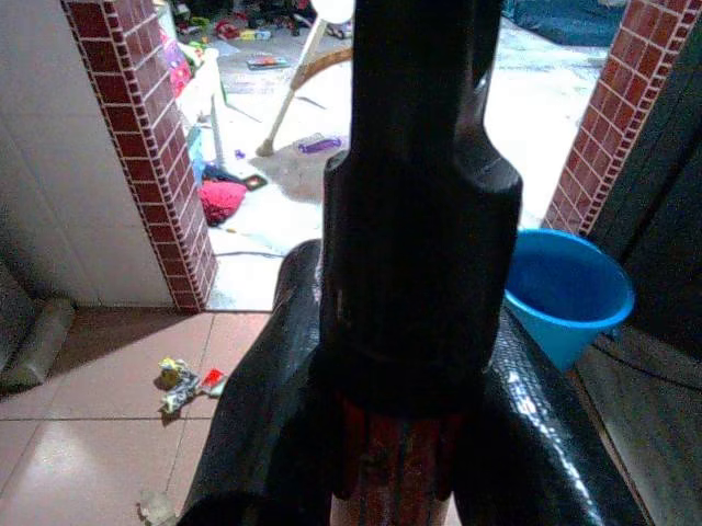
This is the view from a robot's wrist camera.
At what distance from the camera does the spot at pixel (262, 235) appear? Round it. Spell it out. fifty inches
At what distance from the camera does the spot at pixel (155, 332) appear? Round it. Spell it out. forty inches
At what distance from the camera does the spot at pixel (551, 227) appear? Round it. Spell it out. forty-two inches
